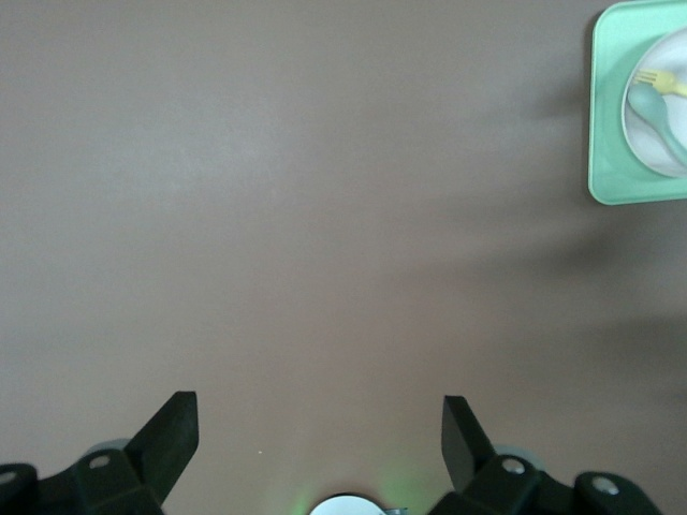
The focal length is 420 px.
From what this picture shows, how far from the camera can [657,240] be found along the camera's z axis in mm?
622

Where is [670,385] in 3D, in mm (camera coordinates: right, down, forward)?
(524, 200, 668)

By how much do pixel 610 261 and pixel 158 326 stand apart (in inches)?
27.90

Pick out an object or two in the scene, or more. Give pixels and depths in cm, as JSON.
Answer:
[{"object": "table", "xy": [319, 413], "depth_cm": 68.5}, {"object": "tray", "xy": [608, 160], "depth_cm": 59.2}, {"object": "plate", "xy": [644, 134], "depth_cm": 57.9}]

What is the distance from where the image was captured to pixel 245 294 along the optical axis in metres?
0.644

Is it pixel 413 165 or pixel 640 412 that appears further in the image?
pixel 640 412

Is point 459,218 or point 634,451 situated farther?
point 634,451

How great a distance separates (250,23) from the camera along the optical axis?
567 millimetres

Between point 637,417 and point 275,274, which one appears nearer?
point 275,274

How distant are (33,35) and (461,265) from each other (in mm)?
688

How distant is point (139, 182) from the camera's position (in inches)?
24.13

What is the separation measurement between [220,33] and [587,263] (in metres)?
0.631

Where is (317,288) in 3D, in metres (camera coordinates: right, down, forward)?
(-0.046, 0.040, 0.642)

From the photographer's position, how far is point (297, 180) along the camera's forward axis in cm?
61.0

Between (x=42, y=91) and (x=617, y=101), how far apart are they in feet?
2.668

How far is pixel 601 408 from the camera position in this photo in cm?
67.7

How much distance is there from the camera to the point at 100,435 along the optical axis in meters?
0.697

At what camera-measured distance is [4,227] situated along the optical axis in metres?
0.628
